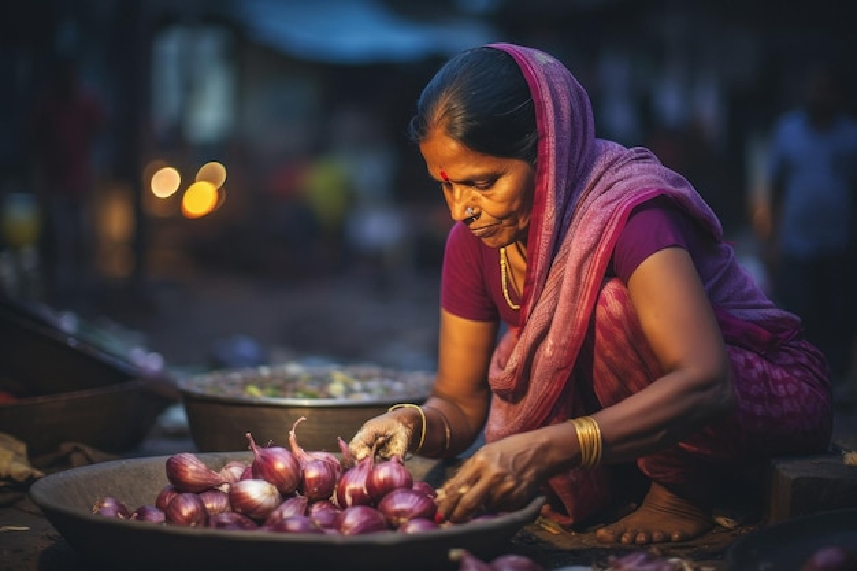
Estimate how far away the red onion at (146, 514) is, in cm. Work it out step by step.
Edge pixels: (133, 513), (165, 518)
Physical span ≈ 7.8 cm
Span in pixels = √((165 − 133)² + (518 − 513)²) = 32 px
Focal length ≈ 1050 px
Distance = focal length × physical span / span in pixels = 1050 × 7.8 / 32 = 255.9 cm
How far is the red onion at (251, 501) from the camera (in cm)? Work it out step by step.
Edge pixels: (228, 499), (282, 499)
Physical span ≈ 12.9 cm
Span in pixels = 282 − 228 = 54 px
Distance = focal length × physical span / span in pixels = 1050 × 12.9 / 54 = 250.8 cm
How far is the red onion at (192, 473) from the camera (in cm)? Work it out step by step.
Edge pixels: (170, 456), (213, 488)
Physical span ≈ 13.6 cm
Span in pixels = √((213 − 170)² + (488 − 456)²) = 54 px
Distance = focal length × physical span / span in pixels = 1050 × 13.6 / 54 = 264.4 cm
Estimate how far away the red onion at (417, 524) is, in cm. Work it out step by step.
Edge pixels: (399, 530), (438, 525)
Physical span ≈ 8.6 cm
Span in pixels = √((438 − 399)² + (530 − 525)²) = 39 px
Distance = focal length × physical span / span in pixels = 1050 × 8.6 / 39 = 231.5 cm
